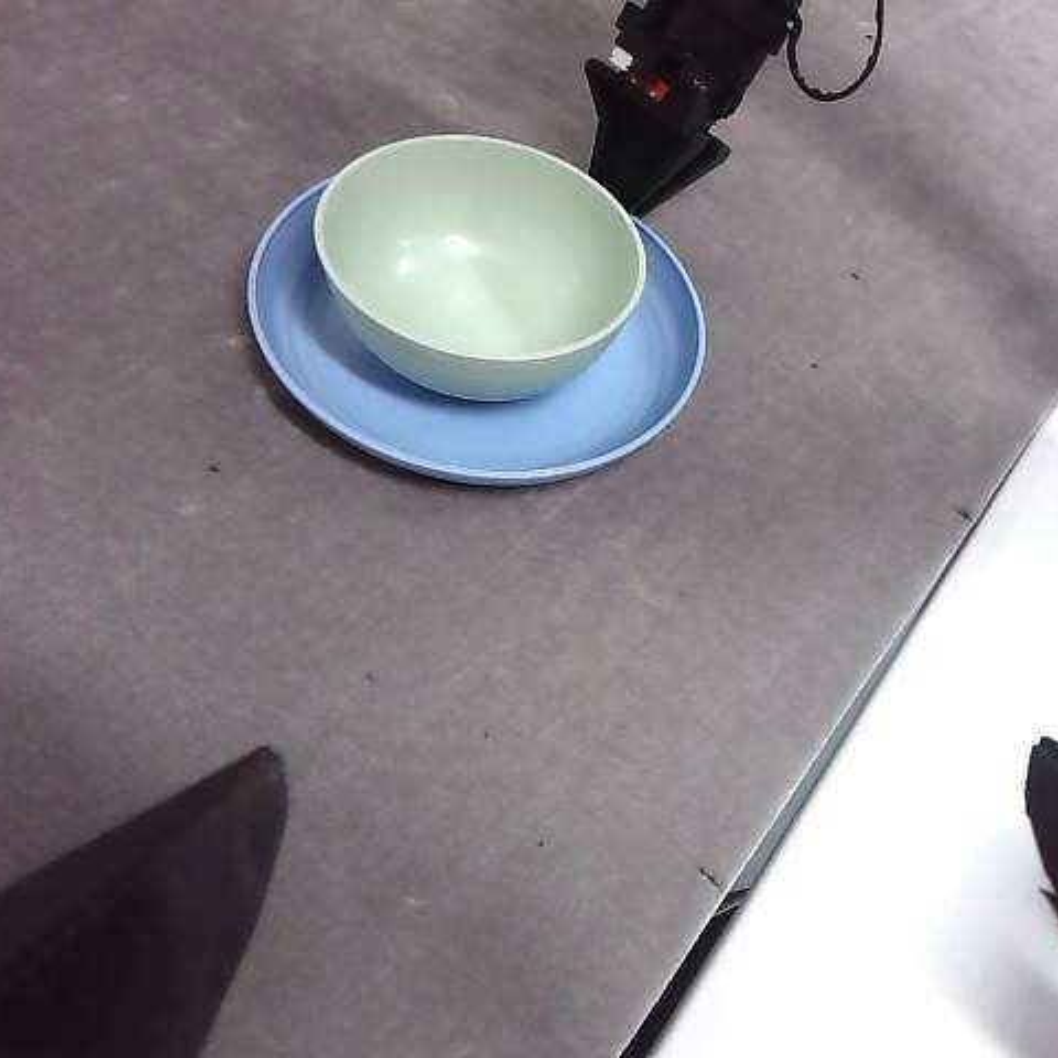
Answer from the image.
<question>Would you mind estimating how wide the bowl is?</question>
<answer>Approximately 133 mm</answer>
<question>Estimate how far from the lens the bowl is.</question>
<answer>Approximately 478 mm</answer>
